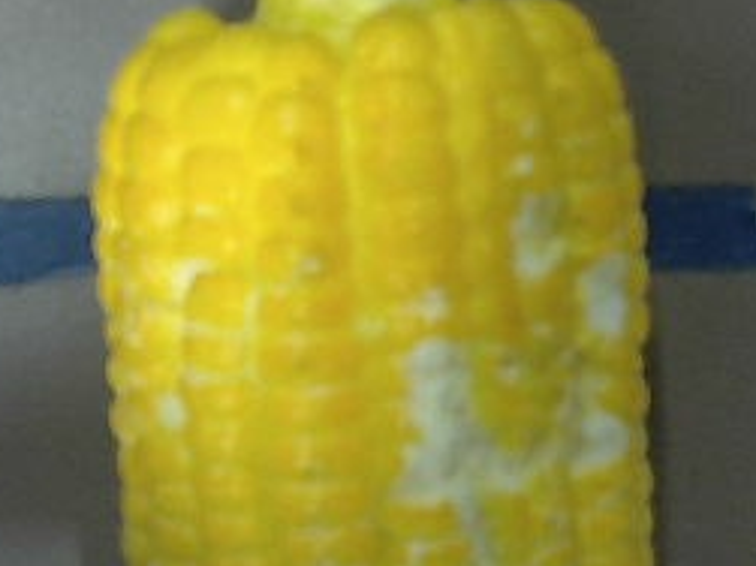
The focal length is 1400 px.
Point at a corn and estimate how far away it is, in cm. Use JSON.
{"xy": [371, 191], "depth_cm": 11.3}
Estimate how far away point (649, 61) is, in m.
0.156
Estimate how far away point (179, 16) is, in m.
0.129
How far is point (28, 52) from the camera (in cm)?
15.7
